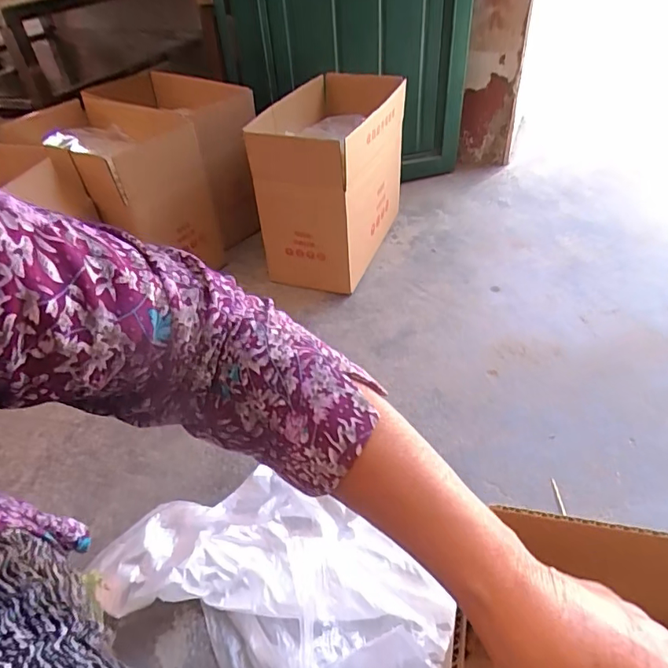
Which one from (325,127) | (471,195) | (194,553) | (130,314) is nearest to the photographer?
(130,314)

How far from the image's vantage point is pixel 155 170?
110.4cm

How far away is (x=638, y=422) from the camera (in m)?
0.766

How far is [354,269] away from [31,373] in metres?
0.858

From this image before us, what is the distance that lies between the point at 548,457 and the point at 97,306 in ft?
2.230

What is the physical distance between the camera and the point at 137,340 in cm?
23.8

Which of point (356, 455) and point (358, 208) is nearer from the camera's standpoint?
point (356, 455)

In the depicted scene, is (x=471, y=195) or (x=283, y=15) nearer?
(x=283, y=15)

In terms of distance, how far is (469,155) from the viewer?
164.9 cm

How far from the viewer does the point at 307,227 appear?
1.006 meters

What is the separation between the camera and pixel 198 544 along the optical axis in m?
0.592

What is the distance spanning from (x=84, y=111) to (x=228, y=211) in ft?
1.340

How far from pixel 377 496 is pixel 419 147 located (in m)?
1.479

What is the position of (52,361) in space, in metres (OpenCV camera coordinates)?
(-0.124, 0.012, 0.218)

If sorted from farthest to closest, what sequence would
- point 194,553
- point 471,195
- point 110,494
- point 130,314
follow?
point 471,195
point 110,494
point 194,553
point 130,314

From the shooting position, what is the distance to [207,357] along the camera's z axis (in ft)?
0.880

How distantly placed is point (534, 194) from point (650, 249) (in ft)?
1.215

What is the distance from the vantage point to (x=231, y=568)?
1.954 feet

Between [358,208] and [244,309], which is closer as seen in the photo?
[244,309]

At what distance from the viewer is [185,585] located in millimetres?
567

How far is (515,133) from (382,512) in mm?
1597

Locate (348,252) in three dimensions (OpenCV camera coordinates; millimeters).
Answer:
(30, -167, 1014)

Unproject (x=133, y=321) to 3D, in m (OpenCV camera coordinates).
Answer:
(-0.095, -0.006, 0.233)
